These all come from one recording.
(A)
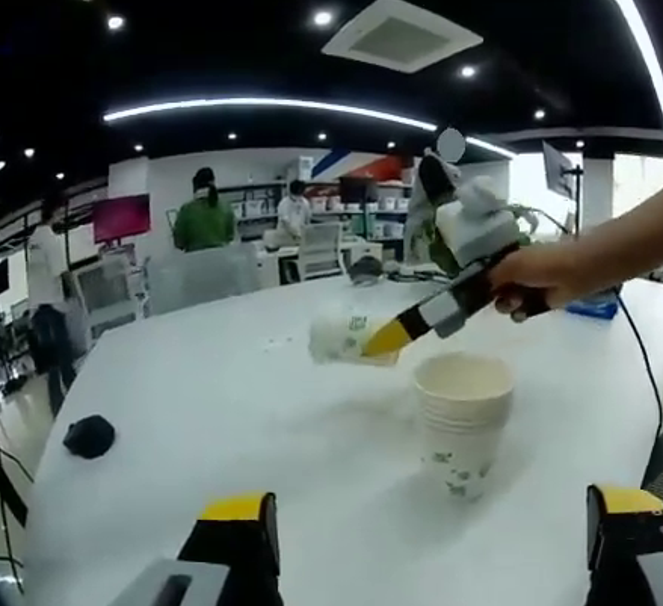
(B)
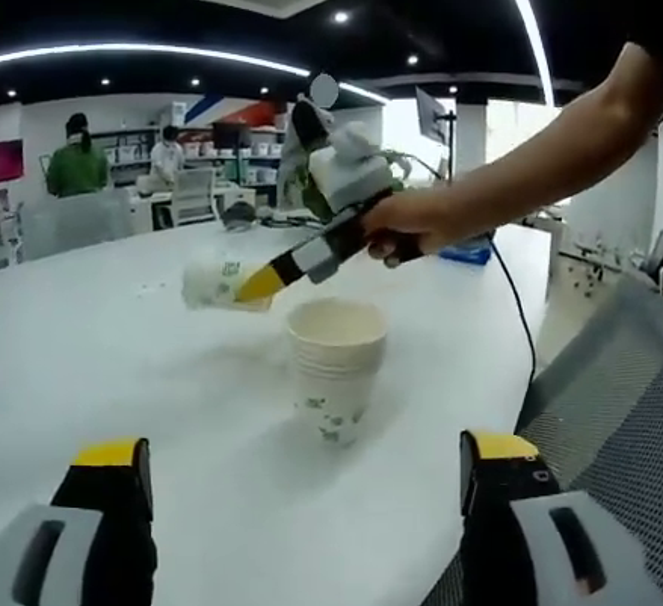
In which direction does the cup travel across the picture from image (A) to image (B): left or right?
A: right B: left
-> B
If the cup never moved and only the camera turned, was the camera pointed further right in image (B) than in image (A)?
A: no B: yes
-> B
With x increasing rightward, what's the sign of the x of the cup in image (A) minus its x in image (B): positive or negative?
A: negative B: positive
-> B
